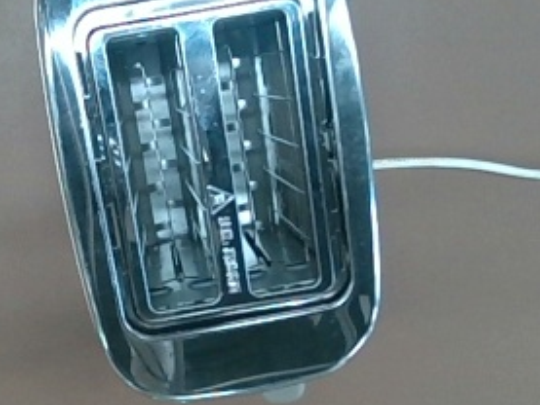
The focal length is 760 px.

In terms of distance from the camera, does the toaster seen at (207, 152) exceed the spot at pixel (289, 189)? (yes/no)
no
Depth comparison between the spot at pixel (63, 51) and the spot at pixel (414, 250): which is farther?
the spot at pixel (414, 250)
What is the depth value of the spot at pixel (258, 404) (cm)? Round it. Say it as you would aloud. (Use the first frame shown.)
sixty centimetres
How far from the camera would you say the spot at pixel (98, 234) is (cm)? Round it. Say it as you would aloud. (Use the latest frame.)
thirty-seven centimetres
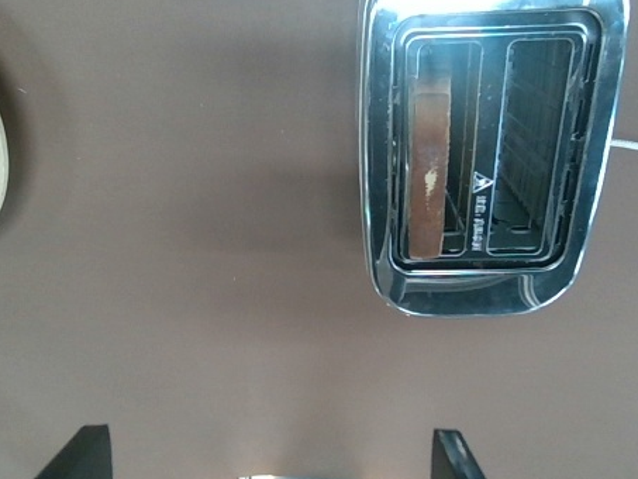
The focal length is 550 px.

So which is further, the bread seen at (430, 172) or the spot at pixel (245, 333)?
the spot at pixel (245, 333)
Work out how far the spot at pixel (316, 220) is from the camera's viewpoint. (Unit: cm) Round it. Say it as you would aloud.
fifty-seven centimetres
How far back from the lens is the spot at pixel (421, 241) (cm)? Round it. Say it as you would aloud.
thirty-six centimetres
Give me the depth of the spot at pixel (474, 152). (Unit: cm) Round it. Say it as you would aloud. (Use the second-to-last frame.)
fifty-nine centimetres
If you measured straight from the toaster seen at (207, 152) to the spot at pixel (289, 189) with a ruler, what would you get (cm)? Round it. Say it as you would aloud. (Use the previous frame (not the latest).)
nine centimetres
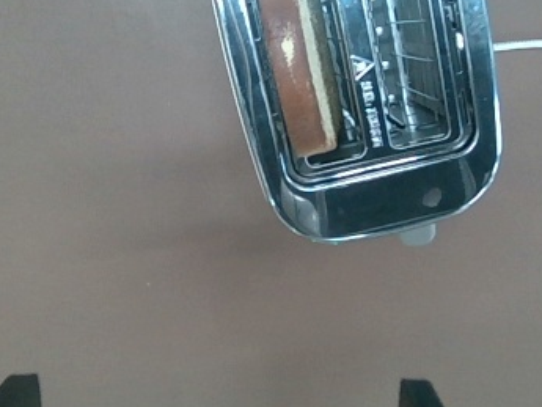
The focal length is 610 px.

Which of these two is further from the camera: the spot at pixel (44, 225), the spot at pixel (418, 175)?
the spot at pixel (44, 225)
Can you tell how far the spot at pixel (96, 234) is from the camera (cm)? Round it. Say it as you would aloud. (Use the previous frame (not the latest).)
fifty-nine centimetres
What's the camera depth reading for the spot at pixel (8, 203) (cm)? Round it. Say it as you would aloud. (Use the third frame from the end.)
fifty-four centimetres
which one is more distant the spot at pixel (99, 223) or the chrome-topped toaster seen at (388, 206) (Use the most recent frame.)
the spot at pixel (99, 223)
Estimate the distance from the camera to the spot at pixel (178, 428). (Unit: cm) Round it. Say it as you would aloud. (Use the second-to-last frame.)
seventy centimetres
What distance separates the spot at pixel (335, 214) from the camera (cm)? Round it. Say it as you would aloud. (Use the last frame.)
thirty-eight centimetres
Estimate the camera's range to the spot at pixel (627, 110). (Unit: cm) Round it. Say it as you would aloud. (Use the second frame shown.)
fifty-one centimetres
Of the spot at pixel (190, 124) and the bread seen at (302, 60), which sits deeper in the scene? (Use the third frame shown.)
the spot at pixel (190, 124)
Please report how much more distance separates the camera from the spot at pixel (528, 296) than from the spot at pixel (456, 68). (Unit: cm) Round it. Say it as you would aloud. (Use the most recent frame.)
twenty-three centimetres
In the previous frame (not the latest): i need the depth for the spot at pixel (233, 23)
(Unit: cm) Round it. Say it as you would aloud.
forty-nine centimetres
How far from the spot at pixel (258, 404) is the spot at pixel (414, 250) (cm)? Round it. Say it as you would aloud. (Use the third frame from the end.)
seventeen centimetres
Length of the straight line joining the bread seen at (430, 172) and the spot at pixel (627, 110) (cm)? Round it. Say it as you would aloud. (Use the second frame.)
thirty centimetres
